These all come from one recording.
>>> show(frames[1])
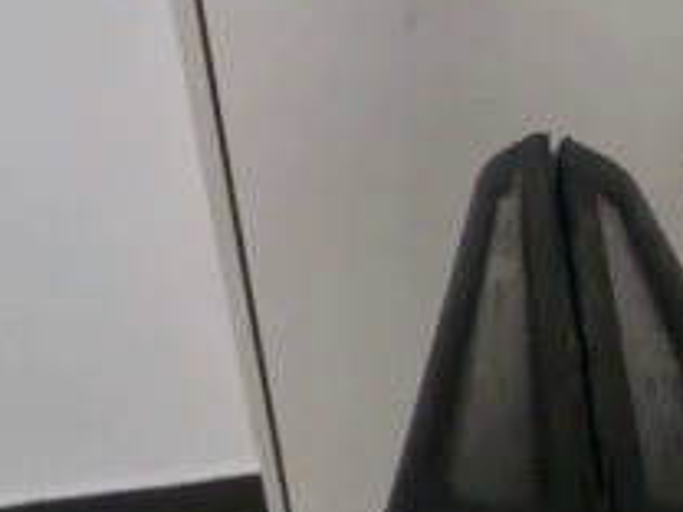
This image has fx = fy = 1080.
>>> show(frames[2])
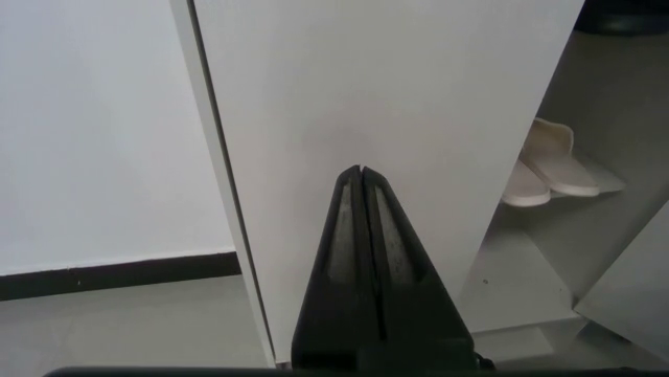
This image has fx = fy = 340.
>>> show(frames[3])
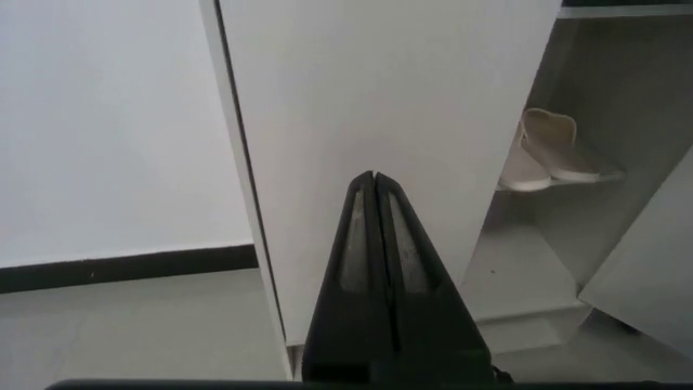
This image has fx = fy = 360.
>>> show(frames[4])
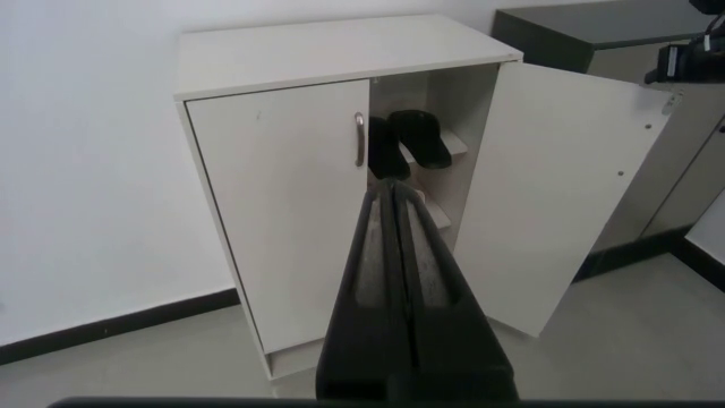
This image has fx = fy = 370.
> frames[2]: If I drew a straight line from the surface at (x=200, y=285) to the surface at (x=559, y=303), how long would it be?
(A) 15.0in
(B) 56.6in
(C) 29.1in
C
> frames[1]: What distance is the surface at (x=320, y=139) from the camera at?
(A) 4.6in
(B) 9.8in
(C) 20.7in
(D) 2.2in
C
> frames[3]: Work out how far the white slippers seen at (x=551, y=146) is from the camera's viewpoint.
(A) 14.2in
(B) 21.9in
B
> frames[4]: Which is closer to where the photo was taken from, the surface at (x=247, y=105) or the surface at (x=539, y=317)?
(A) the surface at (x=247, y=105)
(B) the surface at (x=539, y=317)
A
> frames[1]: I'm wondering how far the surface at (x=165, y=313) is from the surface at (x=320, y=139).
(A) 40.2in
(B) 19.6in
B
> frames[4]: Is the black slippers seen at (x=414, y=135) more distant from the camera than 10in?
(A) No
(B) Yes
B
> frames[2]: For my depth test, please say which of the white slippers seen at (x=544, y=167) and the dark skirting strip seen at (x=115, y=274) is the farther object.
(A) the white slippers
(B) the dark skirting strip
B
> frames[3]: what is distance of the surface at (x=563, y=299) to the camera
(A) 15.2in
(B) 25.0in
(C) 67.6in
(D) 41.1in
B
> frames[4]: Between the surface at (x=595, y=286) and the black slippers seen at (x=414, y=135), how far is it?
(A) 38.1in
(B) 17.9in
A
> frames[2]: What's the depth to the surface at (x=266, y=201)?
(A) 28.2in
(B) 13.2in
B
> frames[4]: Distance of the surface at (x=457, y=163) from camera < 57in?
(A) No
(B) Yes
B
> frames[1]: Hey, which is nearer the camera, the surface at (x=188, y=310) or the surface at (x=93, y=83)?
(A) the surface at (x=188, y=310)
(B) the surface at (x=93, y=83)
B
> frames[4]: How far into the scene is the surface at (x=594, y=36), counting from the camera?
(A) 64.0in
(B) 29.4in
B
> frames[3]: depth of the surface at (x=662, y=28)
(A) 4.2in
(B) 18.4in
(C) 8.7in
B
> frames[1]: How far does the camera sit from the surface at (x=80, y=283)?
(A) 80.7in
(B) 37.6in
B
